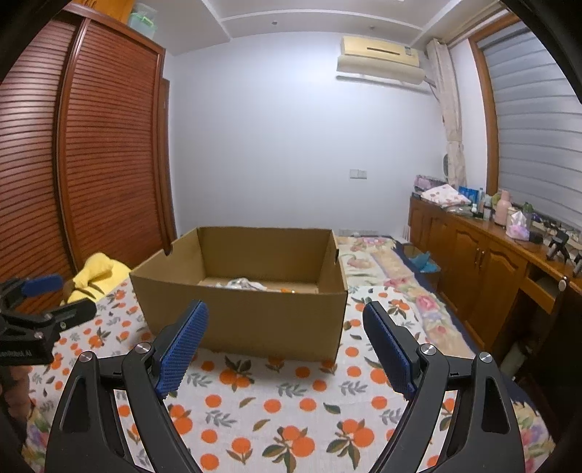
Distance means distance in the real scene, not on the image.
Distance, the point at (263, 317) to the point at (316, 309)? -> A string stretched from the point at (263, 317) to the point at (316, 309) would measure 0.06 m.
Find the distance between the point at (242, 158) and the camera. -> From the viewpoint of this photo, the point at (242, 158) is 2.04 m away.
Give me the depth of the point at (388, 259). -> Looking through the camera, the point at (388, 259) is about 1.19 m away.
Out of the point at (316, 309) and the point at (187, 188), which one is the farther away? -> Between the point at (316, 309) and the point at (187, 188), the object deeper in the scene is the point at (187, 188).
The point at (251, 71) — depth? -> The distance from the camera to the point at (251, 71) is 1.72 m.
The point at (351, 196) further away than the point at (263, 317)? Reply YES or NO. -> YES
